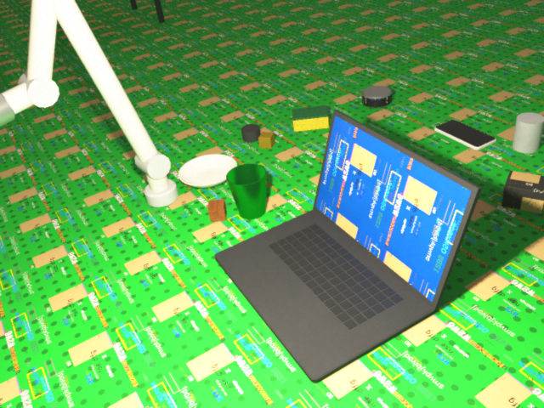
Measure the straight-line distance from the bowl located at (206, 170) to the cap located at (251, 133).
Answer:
0.17 m
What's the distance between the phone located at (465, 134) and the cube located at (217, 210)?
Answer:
0.65 m
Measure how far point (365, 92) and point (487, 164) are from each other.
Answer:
0.45 m
